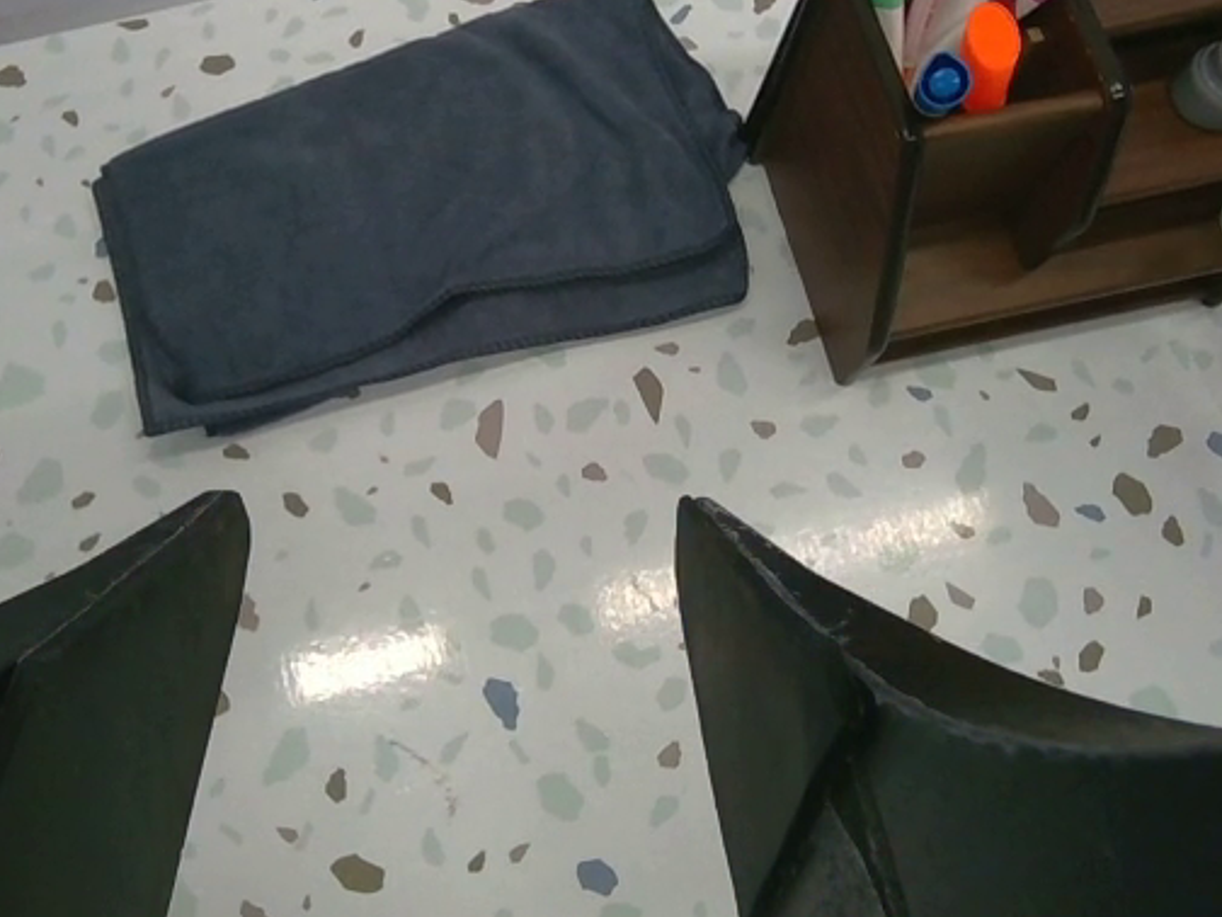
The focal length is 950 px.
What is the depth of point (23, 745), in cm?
7.8
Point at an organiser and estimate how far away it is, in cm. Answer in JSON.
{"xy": [949, 231], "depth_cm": 40.2}
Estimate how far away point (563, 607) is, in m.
0.40
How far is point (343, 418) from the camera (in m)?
0.43
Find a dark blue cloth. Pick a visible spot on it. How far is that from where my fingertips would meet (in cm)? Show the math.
Where the fingertips would meet: pixel (457, 516), depth ≈ 14.8 cm
Dark blue cloth: pixel (503, 183), depth ≈ 46.0 cm
Forward = object depth − fingertip depth = 46.0 − 14.8 = 31.2 cm
Right of the fingertips ≈ 0.5 cm
Down from the fingertips ≈ -11.0 cm
Straight-line distance = √(forward² + right² + down²) = √(31.2² + 0.5² + (-11.0)²) = 33.1 cm
